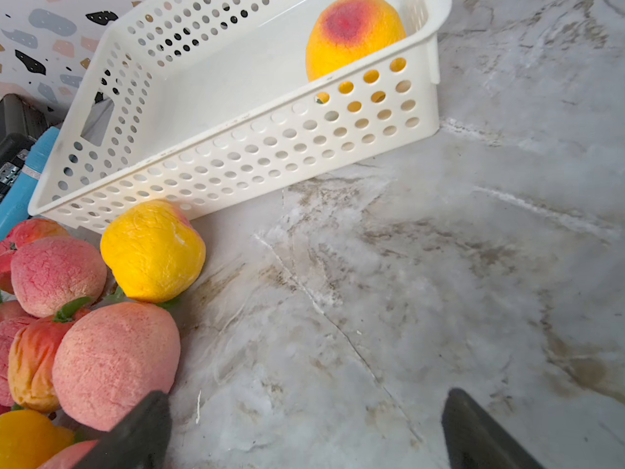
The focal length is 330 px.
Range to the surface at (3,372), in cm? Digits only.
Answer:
24.9
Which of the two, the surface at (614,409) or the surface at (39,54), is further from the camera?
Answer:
surface at (39,54)
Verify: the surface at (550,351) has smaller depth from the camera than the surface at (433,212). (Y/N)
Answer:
Y
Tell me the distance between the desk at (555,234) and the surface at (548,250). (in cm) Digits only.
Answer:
0.9
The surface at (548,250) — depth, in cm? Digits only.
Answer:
17.1
